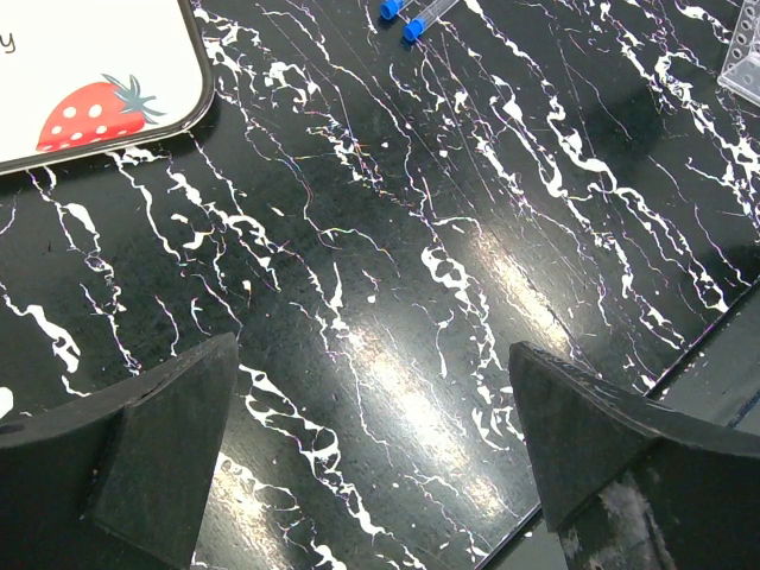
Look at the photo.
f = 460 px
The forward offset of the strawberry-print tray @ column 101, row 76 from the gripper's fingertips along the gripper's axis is 25.2 cm.
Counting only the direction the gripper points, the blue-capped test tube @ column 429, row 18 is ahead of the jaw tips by 35.7 cm.
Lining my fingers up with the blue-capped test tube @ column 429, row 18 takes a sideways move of 4.1 cm right.
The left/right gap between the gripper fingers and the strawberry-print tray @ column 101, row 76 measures 20.5 cm left.
